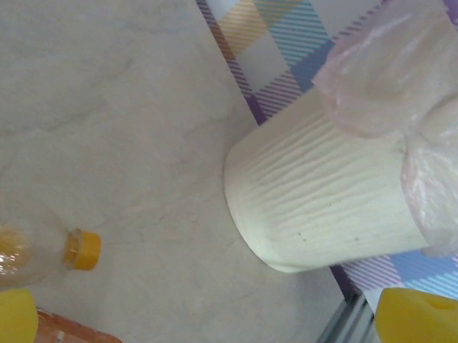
Input: The thin pinkish liner near column 416, row 74 is to the right of the end effector, true?
Output: Yes
Input: What's the forward offset of the thin pinkish liner near column 416, row 74 from the fingertips along the tool axis (millimeters)?
Output: 233
